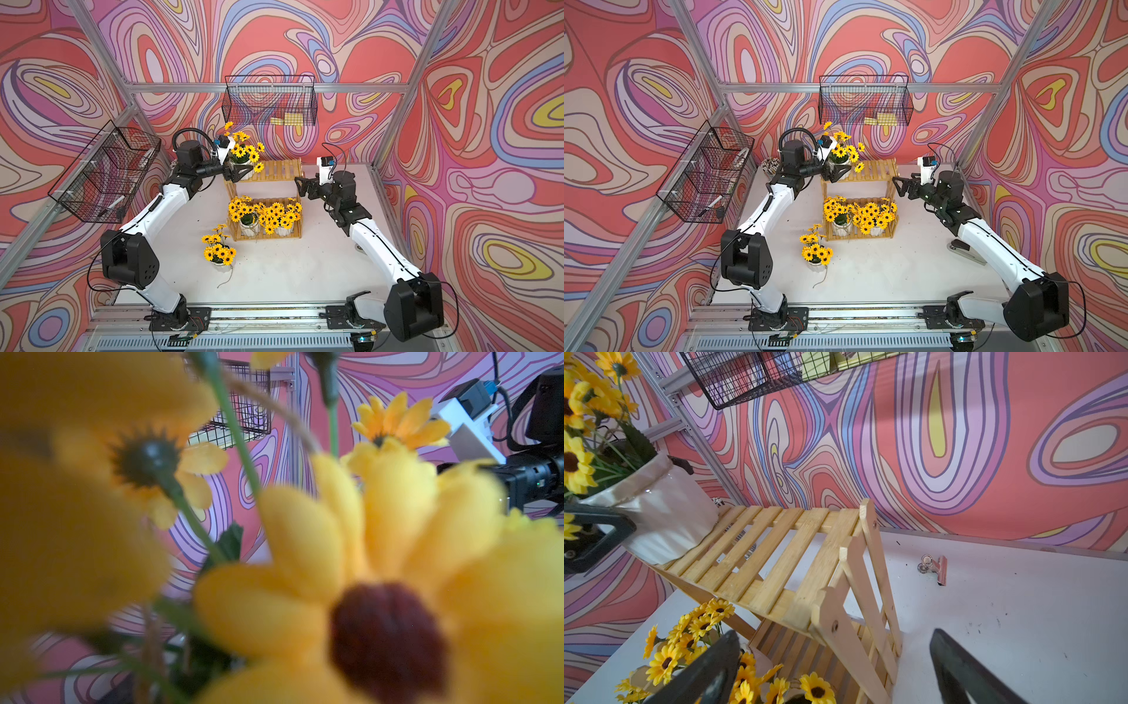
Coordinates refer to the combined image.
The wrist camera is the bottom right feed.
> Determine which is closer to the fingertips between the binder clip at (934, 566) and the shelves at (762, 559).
shelves
